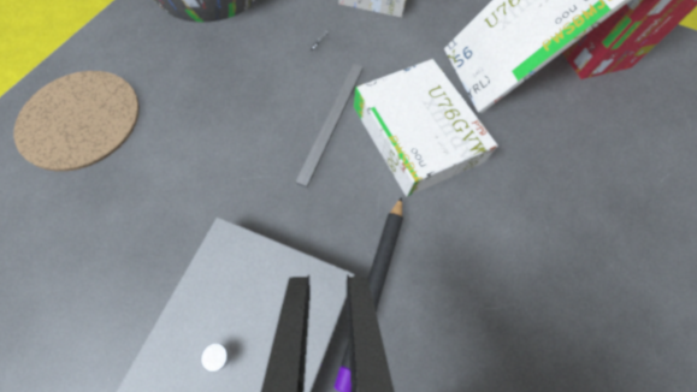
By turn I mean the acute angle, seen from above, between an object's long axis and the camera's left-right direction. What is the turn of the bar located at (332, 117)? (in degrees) 69 degrees
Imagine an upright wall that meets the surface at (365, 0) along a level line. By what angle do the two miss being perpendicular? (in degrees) 90 degrees
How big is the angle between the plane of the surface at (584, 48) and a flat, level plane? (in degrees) 90 degrees
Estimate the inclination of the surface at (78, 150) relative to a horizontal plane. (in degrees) 0 degrees
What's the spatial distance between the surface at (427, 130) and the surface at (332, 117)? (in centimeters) 8 cm
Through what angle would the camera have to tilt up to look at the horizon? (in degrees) 68 degrees
